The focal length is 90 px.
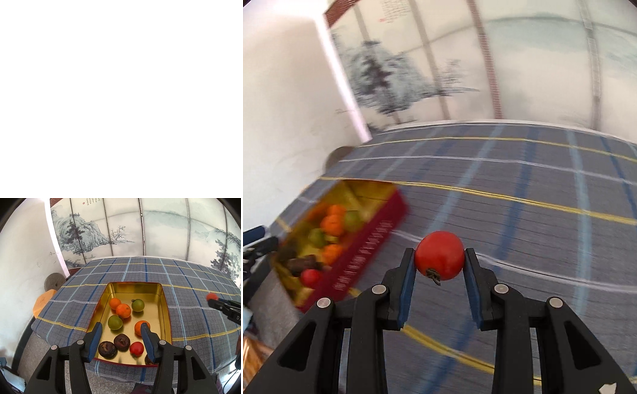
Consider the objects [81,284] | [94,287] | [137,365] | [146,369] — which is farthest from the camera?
[81,284]

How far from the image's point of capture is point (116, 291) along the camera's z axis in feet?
1.07

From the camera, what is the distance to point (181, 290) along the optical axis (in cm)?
30.5

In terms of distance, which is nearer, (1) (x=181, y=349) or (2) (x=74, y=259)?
(1) (x=181, y=349)

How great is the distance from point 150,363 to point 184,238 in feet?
3.50

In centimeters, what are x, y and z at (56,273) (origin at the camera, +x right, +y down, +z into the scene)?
(-115.1, -47.8, 131.7)

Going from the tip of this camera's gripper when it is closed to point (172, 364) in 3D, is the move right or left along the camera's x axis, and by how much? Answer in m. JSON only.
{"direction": "right", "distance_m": 0.037}

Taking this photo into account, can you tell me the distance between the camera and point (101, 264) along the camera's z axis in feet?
1.90

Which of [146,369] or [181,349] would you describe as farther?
[146,369]

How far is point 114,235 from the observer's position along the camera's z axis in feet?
3.15

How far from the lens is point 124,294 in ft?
1.06

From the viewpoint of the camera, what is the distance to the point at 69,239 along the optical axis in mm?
1083

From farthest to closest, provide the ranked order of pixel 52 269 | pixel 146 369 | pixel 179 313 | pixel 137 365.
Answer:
pixel 52 269 > pixel 179 313 > pixel 146 369 > pixel 137 365

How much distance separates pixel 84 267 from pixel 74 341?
52.7cm

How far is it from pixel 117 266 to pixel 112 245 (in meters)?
0.77

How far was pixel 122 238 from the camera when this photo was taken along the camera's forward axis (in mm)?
924

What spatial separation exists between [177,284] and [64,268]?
6.198 ft

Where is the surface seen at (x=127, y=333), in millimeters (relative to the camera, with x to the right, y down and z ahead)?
(16, 85, 221)

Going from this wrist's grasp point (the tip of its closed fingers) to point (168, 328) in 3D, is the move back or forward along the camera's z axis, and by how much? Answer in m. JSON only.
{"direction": "forward", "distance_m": 0.048}

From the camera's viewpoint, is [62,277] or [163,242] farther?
[62,277]

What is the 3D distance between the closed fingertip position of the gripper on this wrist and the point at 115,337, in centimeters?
8.5

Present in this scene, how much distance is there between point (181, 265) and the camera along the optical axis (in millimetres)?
470

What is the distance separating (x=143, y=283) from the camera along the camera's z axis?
0.941 feet

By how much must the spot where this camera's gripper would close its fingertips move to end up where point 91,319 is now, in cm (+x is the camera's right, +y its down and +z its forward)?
(-6.8, 1.1, 7.6)

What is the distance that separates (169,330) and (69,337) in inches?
10.21

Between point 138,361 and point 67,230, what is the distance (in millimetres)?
1695

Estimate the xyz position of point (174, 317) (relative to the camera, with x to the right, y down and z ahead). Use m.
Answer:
(0.155, 0.052, 0.231)
